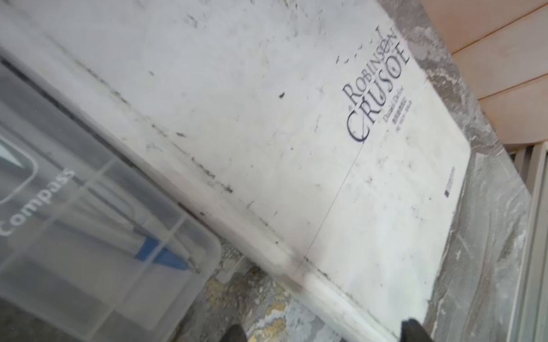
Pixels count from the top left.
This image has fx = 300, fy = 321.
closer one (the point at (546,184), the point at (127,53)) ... point at (127,53)
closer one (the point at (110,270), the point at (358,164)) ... point at (110,270)
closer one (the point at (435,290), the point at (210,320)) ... point at (210,320)
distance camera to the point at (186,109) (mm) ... 116
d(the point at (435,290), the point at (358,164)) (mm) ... 112
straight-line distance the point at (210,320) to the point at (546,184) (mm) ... 392
